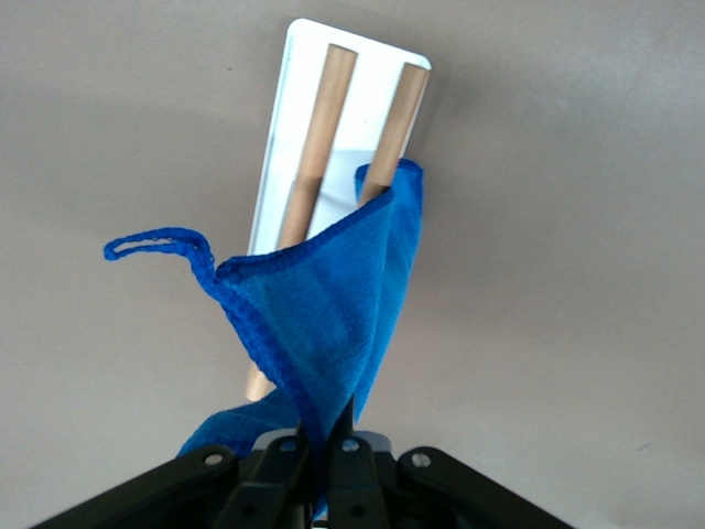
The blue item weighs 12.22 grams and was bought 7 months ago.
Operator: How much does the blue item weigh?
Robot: The blue item weighs 12.22 grams.
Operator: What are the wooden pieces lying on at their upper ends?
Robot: Their upper ends are lying over a flat white object with rounded corners.
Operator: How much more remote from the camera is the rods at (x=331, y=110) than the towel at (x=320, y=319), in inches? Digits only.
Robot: 2.3
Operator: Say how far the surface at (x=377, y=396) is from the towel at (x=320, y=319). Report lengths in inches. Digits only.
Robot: 14.5
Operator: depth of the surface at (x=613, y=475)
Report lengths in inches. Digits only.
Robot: 23.3
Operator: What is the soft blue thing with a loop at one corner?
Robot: A cloth
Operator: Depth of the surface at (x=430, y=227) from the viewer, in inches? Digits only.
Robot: 15.2
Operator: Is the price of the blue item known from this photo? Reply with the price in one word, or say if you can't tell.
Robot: Unknown
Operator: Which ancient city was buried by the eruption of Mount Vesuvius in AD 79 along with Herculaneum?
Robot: Pompeii
